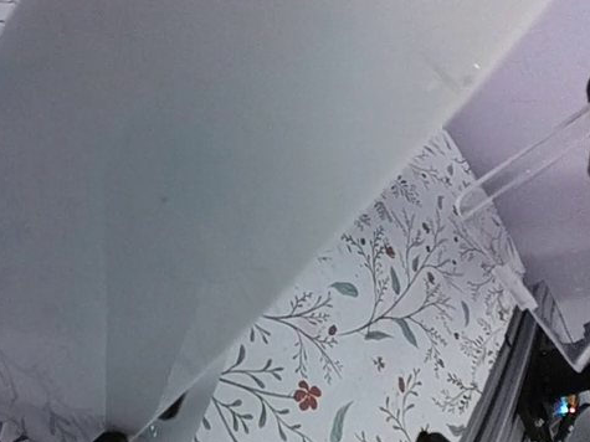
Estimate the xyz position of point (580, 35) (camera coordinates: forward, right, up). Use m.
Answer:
(0.479, 0.414, 0.271)

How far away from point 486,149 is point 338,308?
478mm

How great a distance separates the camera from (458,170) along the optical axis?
1.779 feet

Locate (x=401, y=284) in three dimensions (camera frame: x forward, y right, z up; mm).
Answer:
(324, 84, -50)

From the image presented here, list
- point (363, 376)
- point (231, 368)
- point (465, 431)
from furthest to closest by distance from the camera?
point (465, 431) → point (363, 376) → point (231, 368)

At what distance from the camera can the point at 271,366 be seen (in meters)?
0.212

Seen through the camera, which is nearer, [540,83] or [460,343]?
[460,343]

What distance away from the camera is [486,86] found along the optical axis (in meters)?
0.592

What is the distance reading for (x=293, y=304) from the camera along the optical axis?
0.243 meters

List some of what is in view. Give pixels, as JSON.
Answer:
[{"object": "metronome", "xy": [188, 162]}]

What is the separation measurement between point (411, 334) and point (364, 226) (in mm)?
91

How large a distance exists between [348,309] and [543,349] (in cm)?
35.7

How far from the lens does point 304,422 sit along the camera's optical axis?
207mm

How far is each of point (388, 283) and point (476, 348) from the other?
5.25 inches

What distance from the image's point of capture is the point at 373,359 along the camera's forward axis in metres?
0.264

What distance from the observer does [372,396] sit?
24.8 cm

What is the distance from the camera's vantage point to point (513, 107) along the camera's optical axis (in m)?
0.575

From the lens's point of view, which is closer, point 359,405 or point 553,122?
point 359,405
